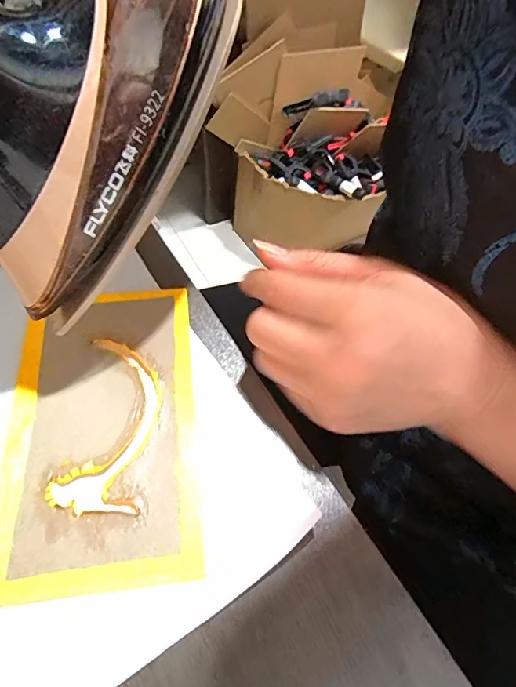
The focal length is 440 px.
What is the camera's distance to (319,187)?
3.519 feet

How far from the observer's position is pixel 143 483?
0.201 metres

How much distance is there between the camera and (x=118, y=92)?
7.06 inches

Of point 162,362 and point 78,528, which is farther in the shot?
point 162,362

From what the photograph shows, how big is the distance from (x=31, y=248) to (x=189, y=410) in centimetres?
10.3

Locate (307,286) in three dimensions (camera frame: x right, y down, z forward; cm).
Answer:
(2.2, -2.5, 19.7)

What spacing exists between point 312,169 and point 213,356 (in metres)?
0.953

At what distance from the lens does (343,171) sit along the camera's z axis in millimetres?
1073

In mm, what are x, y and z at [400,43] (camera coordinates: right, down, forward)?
(347, -732, 1098)

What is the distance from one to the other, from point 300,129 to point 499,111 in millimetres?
995

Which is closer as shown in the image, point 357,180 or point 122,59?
point 122,59

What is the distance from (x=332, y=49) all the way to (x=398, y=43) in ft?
0.588

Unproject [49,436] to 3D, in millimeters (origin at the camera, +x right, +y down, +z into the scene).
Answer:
(-100, 45, 210)

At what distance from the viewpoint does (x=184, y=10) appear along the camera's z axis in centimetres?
18.9

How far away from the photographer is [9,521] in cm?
18.8

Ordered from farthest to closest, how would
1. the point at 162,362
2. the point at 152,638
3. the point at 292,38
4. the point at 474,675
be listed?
the point at 292,38, the point at 474,675, the point at 162,362, the point at 152,638

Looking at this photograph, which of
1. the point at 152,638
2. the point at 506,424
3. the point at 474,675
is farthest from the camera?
the point at 474,675

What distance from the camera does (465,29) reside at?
6.25 inches

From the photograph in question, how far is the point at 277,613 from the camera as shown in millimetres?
178

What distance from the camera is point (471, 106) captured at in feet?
0.547

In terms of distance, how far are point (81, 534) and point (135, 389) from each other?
0.072m

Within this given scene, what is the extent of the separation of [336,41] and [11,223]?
3.706 ft

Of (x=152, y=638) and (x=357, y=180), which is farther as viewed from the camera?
(x=357, y=180)
